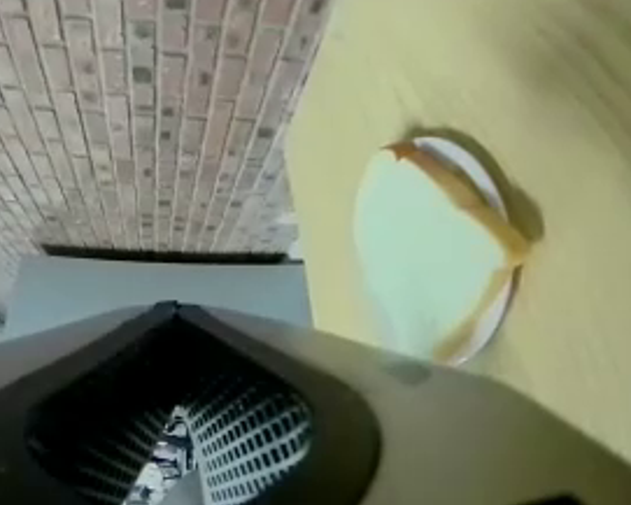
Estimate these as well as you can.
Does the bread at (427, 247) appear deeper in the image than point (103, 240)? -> nope
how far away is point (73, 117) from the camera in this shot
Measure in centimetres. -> 64.0 cm
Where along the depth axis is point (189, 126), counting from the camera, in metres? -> 0.769 m
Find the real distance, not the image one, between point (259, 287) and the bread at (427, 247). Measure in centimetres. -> 134.0 cm
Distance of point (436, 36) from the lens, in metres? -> 0.246 m
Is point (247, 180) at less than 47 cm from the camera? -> nope
